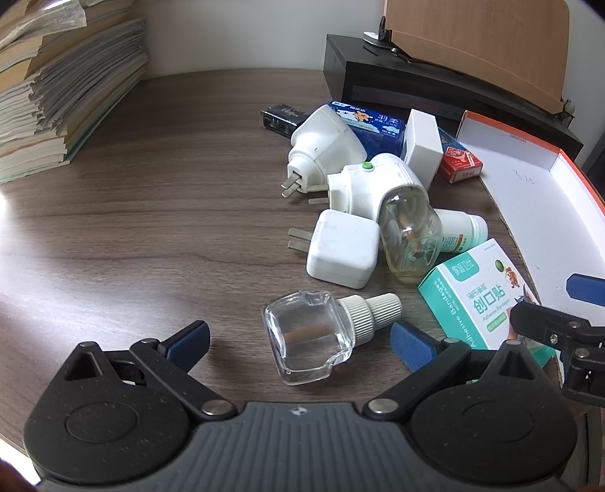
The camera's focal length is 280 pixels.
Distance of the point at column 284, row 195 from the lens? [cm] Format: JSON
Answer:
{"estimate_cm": 21.5}
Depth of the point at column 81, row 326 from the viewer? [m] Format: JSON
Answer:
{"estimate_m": 0.147}
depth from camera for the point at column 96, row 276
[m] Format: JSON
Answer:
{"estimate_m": 0.170}
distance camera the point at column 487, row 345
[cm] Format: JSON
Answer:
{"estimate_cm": 12.8}
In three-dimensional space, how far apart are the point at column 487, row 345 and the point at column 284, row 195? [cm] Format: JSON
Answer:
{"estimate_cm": 17.6}
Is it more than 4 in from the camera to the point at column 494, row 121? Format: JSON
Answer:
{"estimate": true}
